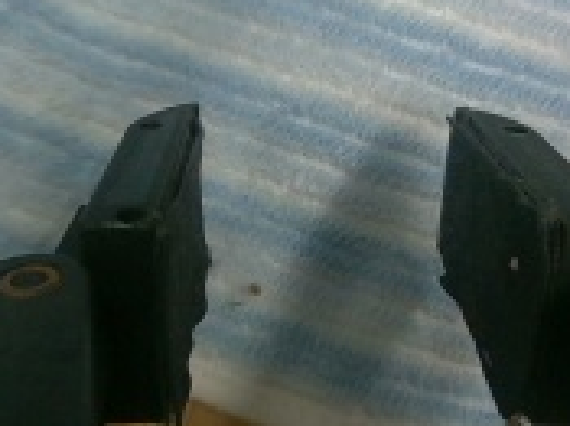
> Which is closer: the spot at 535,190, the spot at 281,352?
The spot at 535,190
